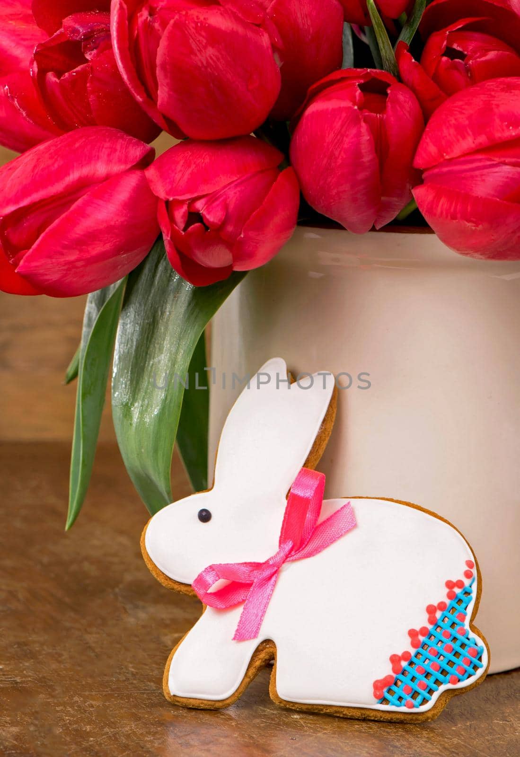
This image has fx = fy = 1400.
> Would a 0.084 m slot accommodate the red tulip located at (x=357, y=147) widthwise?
yes
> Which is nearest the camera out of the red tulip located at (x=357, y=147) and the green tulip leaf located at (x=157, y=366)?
the red tulip
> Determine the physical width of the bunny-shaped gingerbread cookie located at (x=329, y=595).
0.118 m
